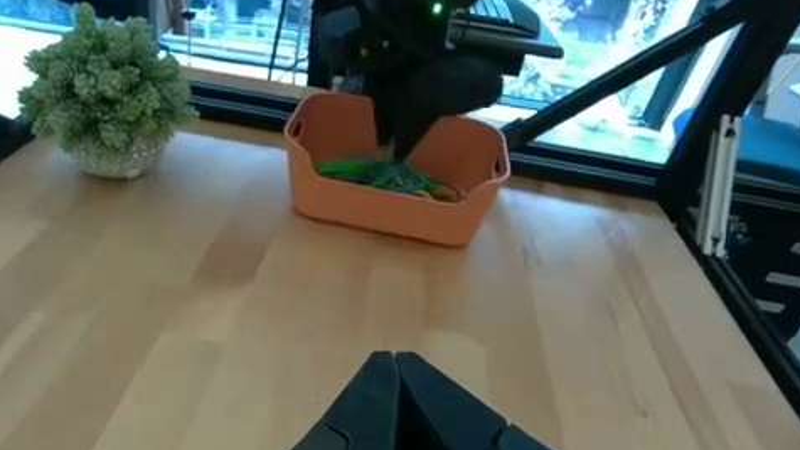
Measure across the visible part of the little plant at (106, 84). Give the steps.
Physical size ≈ 12.9 cm
Edge pixels: (41, 136), (157, 46)
Size in the image = √((157 - 41)² + (136 - 46)²) = 147 px
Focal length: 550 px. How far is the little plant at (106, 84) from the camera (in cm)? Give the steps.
Depth = focal length × physical size / size in the image = 550 × 12.9 / 147 = 48.3 cm
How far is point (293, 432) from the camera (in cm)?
33.4
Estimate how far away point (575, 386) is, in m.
0.392
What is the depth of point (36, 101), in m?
0.469
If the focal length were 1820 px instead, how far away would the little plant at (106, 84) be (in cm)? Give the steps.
Depth = focal length × physical size / size in the image = 1820 × 12.9 / 147 = 159.7 cm
